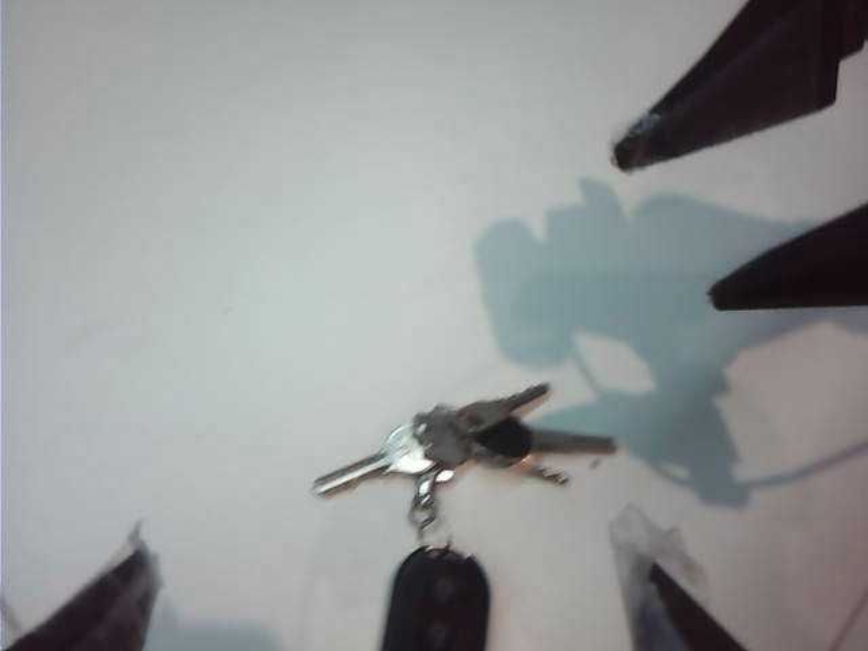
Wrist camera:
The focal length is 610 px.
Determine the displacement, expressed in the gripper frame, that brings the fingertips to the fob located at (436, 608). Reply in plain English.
0.2 inches to the right, 4.2 inches down and 2.9 inches forward to reach the fob located at (436, 608).
